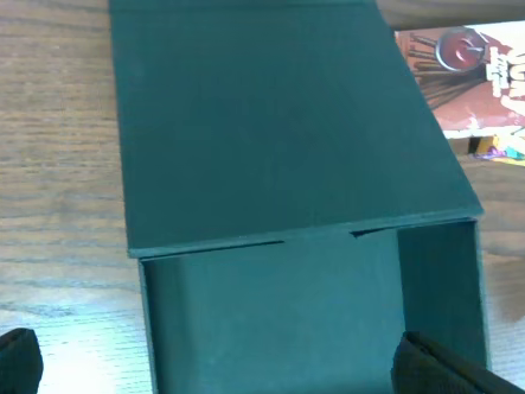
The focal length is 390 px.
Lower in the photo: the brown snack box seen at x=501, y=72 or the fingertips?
the fingertips

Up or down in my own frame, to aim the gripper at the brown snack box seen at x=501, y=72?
up

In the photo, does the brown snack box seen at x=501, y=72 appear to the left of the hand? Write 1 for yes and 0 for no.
0

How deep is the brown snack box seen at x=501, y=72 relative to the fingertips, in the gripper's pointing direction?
~22.8cm

